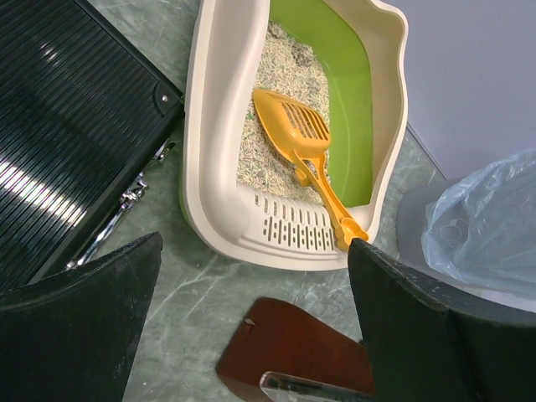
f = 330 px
The scoop handle at 347,228 sits 254 mm from the gripper's fingertips.
Between the beige pellet litter at 291,71 and the litter box at 255,226, the closer to the fingers is the litter box.
